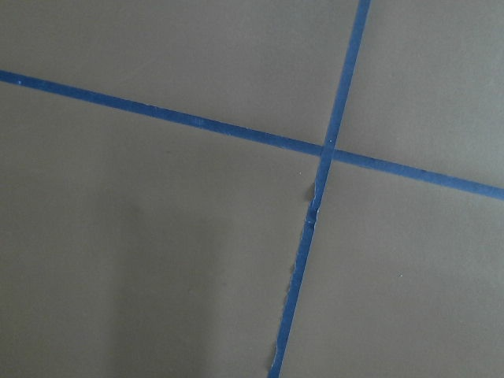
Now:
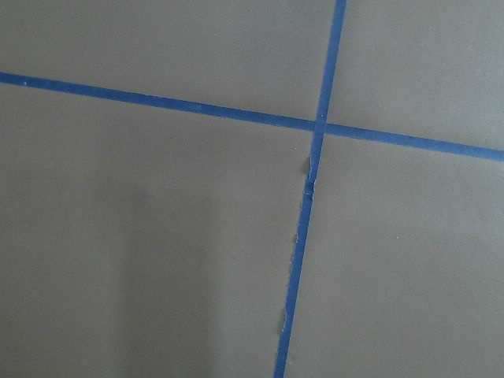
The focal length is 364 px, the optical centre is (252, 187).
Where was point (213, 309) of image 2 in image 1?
[200, 337]
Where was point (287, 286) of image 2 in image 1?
[280, 319]
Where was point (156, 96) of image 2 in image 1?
[157, 107]
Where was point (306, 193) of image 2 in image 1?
[308, 221]
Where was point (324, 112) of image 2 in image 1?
[333, 137]
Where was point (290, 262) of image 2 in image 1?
[286, 294]
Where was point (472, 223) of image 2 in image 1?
[482, 266]
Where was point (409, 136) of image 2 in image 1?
[421, 170]
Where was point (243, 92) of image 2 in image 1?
[249, 110]
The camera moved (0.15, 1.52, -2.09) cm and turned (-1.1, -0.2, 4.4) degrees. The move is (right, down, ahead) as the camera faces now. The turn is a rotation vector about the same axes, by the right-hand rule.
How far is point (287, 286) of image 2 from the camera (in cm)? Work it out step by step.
Match in image 1: (280, 319)
Lens distortion: small
With the camera's turn undone = (280, 319) rotated by (1.1, 0.2, -4.4) degrees = (291, 309)
Disparity in y = 309 - 286 = 23 px
Pixels from centre = 309 - 187 = 122 px
Depth = (focal length * move down - pixels from centre * move ahead) / disparity = (364 * 1.52 - 122 * (-2.09)) / 23 = (553.28 - (-254.98)) / 23 = 808.26 / 23 = 35.1 cm
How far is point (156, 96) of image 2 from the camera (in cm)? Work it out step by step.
Match in image 1: (157, 107)
Lens distortion: small
With the camera's turn undone = (157, 107) rotated by (1.1, 0.2, -4.4) degrees = (152, 107)
Disparity in y = 107 - 96 = 11 px
Pixels from centre = 107 - 187 = -80 px
Depth = (focal length * move down - pixels from centre * move ahead) / disparity = (364 * 1.52 - (-80) * (-2.09)) / 11 = (553.28 - 167.2) / 11 = 386.08 / 11 = 35.1 cm
